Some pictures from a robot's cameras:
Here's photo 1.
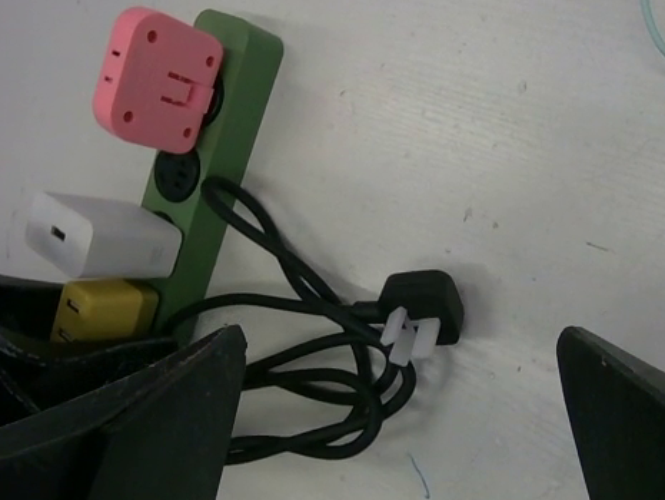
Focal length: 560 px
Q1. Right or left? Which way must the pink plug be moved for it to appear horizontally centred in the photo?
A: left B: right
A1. B: right

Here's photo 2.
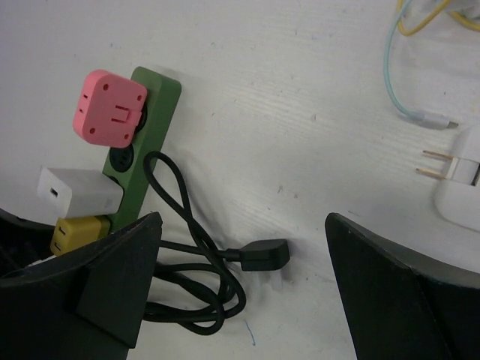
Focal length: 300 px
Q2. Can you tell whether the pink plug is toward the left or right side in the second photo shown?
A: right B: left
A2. B: left

